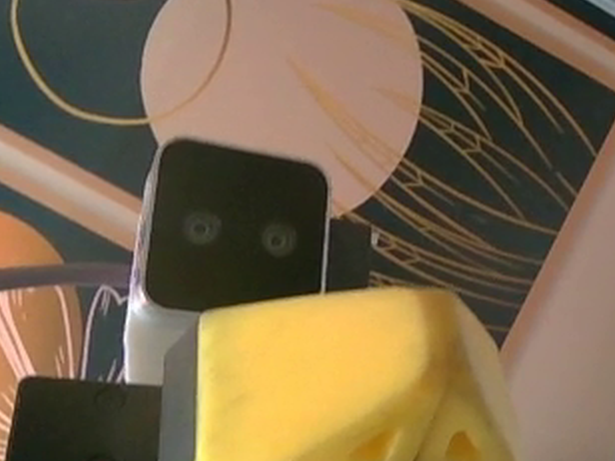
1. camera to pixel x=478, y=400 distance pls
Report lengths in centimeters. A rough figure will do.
10cm
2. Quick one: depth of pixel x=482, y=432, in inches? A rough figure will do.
4in
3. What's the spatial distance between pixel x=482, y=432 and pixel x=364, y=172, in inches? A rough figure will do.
25in
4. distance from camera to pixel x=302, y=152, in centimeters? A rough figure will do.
72cm
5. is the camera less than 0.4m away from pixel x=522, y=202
nope
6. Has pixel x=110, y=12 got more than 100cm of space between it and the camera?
nope
